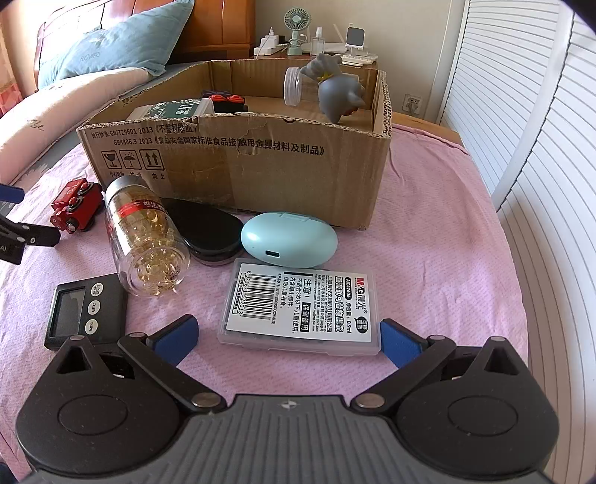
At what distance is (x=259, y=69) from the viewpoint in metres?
0.319

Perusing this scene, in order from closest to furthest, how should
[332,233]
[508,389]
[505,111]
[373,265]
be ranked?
[508,389] → [332,233] → [373,265] → [505,111]

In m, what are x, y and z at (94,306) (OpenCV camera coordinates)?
(-0.124, 0.032, 0.142)

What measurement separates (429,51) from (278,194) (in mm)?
1200

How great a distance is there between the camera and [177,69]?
815 millimetres

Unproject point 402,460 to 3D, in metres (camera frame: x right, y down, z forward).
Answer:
(0.020, 0.037, 0.037)

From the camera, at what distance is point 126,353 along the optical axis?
71 millimetres

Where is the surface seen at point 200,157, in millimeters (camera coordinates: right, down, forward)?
(-59, -66, 169)

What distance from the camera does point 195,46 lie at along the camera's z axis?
85.9 cm

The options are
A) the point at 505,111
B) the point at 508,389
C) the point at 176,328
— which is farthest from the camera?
the point at 505,111

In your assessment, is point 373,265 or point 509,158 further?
point 509,158

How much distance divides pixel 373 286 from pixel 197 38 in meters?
1.210

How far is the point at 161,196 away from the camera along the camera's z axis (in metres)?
0.207

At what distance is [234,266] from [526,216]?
19.72 inches

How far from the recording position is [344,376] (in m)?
0.132

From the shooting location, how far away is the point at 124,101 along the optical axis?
21.1 centimetres

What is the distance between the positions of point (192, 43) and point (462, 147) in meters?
1.120

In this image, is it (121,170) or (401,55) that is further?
(401,55)

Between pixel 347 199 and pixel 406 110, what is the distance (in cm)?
121.1

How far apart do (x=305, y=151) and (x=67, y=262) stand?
203 mm

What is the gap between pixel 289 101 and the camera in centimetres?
31.2

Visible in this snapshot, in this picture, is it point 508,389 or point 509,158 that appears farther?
point 509,158

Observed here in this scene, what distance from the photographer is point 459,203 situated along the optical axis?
0.222m
